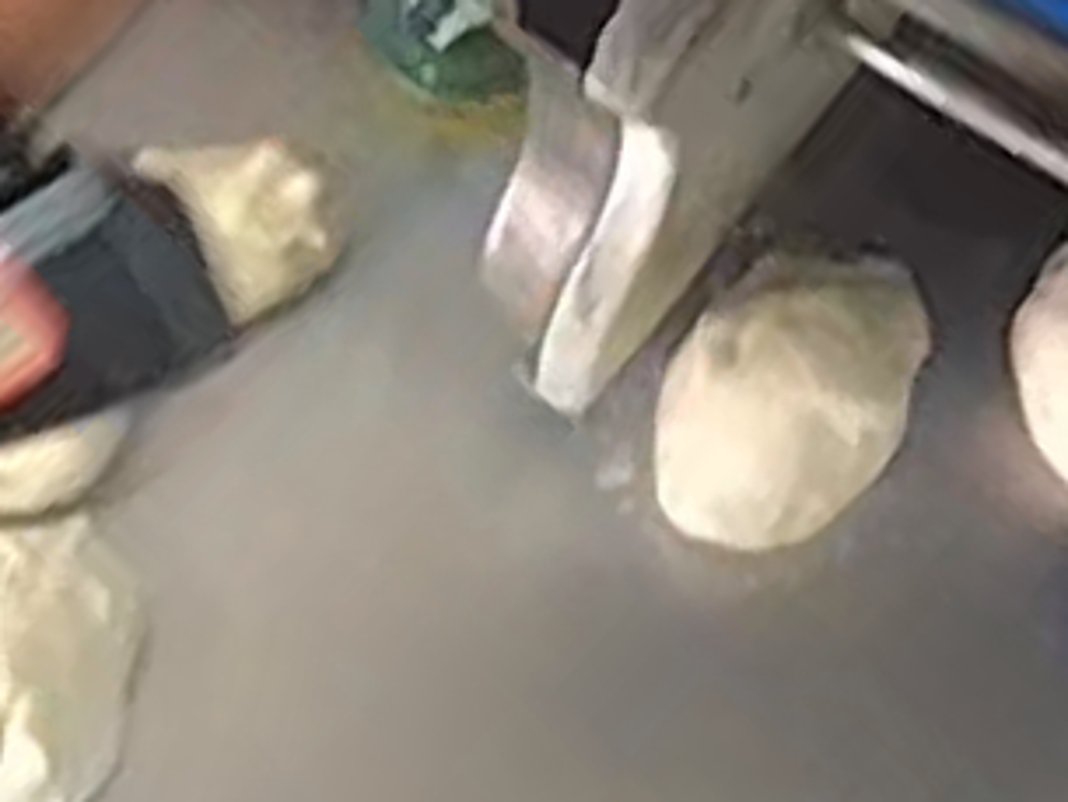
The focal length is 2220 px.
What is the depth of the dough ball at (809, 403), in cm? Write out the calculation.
Opposite edges: (784, 251), (784, 549)
True span ≈ 8.4 cm
Apparent span = 549 - 251 = 298 px
Distance = focal length * true span / apparent span = 2220 * 8.4 / 298 = 62.6 cm
